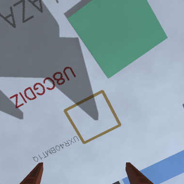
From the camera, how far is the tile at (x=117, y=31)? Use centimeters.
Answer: About 19.1 cm.
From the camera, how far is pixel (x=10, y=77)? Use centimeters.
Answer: About 20.3 cm.
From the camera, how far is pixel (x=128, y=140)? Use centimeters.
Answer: About 23.2 cm.
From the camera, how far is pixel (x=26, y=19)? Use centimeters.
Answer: About 19.0 cm.
